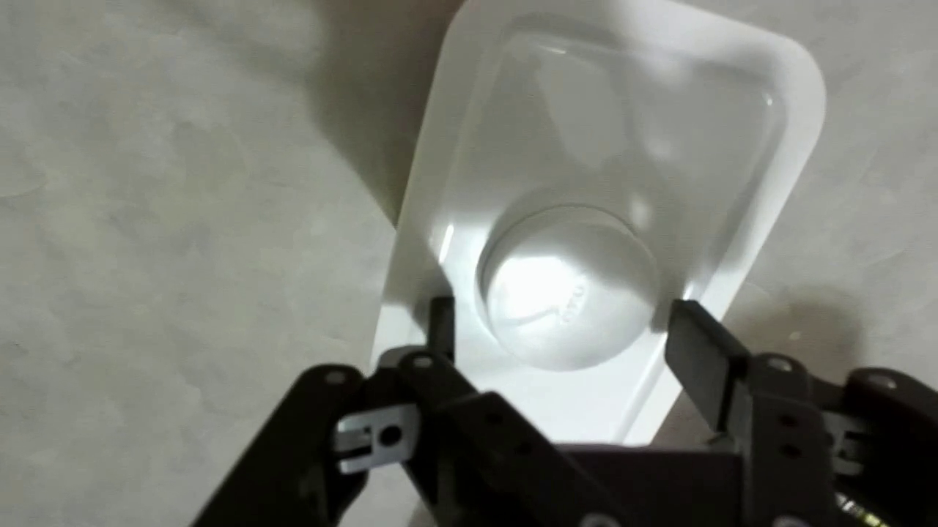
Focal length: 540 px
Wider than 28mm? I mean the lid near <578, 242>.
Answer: Yes
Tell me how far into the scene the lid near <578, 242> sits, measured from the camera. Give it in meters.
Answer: 0.153m
